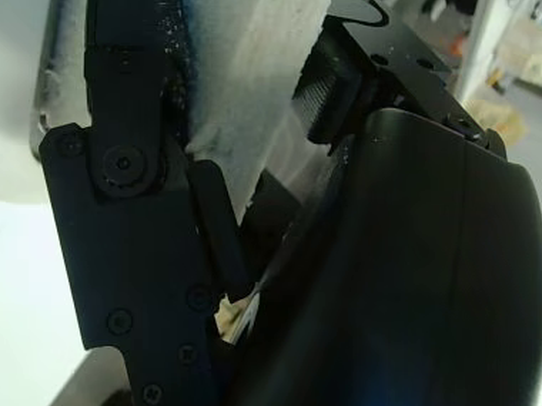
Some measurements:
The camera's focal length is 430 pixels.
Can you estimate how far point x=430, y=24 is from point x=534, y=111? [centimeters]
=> 274.6 centimeters
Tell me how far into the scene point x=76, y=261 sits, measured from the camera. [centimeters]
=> 7.1 centimeters
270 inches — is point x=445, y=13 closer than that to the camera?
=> yes
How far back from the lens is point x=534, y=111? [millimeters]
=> 4987 millimeters
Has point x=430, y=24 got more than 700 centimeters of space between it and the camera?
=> no
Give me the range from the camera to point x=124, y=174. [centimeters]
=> 7.2 centimeters
